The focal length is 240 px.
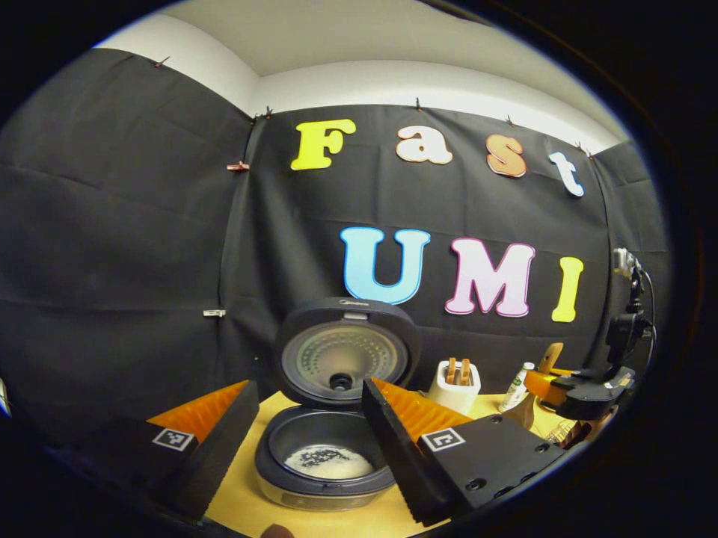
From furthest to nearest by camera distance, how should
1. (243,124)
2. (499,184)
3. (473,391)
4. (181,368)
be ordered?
(243,124) > (499,184) > (181,368) > (473,391)

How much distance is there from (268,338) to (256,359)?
0.150 meters

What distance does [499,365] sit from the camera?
78.2cm

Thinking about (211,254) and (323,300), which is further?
(211,254)

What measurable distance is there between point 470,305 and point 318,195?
0.776 m

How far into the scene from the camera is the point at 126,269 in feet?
1.526

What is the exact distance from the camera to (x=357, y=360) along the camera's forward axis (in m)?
0.380

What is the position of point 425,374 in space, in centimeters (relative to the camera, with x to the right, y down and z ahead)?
(28.0, 46.3, 83.7)

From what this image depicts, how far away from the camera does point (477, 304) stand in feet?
2.694

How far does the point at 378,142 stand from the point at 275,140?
516 millimetres

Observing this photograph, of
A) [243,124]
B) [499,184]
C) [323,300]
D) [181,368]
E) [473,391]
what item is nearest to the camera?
[323,300]

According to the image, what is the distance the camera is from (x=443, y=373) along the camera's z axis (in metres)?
0.613

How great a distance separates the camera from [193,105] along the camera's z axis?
587 mm

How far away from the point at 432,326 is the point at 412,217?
46.6 centimetres

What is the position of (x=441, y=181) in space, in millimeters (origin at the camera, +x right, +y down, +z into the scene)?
(346, -392, 865)

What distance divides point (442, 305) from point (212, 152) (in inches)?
46.11

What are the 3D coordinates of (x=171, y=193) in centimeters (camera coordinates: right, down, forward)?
(-64.2, -31.4, 61.2)

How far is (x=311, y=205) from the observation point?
942mm

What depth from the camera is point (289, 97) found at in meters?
1.041

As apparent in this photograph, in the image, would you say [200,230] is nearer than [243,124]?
Yes

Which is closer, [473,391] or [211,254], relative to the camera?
[473,391]

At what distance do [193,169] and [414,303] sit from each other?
103.6cm

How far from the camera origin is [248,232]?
0.964 meters
